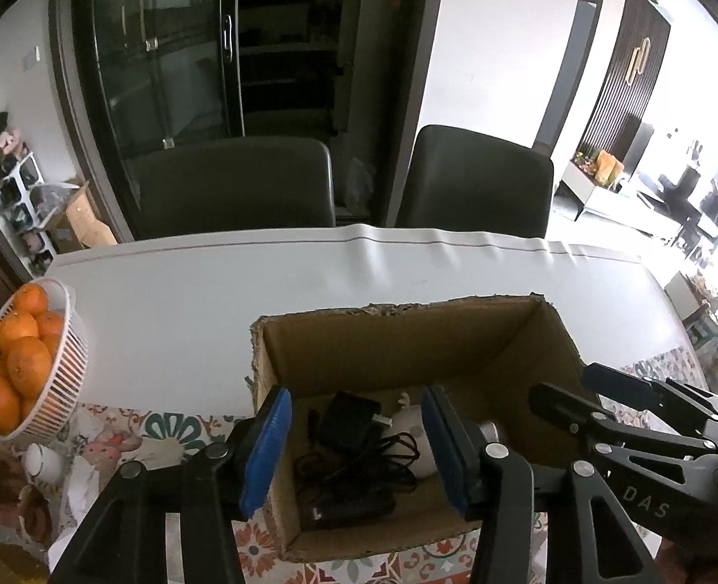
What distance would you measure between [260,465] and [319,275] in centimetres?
35.6

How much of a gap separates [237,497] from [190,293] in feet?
1.261

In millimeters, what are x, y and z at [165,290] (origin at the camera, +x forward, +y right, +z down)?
(383, -278, -6)

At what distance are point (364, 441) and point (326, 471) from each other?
46 millimetres

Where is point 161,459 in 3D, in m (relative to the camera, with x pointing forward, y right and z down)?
(0.214, -0.186, 0.153)

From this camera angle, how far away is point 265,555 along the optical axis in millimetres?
200

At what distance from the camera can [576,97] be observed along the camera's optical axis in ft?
5.769

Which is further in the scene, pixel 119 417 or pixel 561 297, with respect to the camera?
pixel 561 297

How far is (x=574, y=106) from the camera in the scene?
5.982 ft

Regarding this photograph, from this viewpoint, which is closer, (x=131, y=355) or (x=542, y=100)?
(x=131, y=355)

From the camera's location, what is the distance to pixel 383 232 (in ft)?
1.614

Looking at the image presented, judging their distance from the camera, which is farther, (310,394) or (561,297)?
(561,297)

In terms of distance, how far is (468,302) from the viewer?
8.55 inches

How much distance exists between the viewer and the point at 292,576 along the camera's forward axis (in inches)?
7.42

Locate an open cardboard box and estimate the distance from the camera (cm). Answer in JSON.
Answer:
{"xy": [400, 335], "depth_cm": 22.8}

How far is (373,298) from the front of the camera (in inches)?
16.06

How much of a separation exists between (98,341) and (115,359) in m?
0.053

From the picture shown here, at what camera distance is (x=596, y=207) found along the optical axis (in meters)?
1.931
